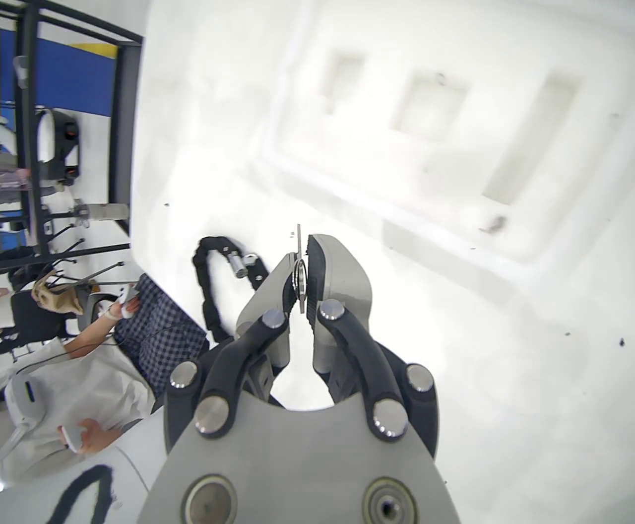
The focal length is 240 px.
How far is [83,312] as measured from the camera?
1526 millimetres

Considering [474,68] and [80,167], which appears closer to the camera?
[474,68]

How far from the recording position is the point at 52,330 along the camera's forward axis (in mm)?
1576

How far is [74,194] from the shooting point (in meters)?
2.383

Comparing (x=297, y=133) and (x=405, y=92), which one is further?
(x=297, y=133)

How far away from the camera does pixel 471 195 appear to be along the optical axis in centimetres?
19.2

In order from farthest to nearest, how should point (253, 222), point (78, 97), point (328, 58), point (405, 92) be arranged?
point (78, 97) > point (253, 222) > point (328, 58) > point (405, 92)

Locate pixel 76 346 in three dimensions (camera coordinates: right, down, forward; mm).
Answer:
(-805, 328, 780)

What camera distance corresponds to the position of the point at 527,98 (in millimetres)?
161

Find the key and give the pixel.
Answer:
[298,236]

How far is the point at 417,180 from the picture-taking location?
0.693 feet

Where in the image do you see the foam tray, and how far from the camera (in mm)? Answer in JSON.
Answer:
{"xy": [446, 124], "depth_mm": 194}

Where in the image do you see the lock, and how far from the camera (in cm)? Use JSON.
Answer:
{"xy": [209, 283], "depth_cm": 44.5}

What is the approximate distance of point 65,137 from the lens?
2038mm

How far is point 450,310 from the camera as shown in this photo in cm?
24.4

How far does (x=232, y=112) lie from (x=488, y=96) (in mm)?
323

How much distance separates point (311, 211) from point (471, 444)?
339 millimetres

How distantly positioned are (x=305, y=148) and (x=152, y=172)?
0.412 m

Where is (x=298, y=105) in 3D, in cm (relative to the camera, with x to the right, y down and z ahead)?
(-1.1, -16.2, 25.8)

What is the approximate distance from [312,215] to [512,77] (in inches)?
9.06
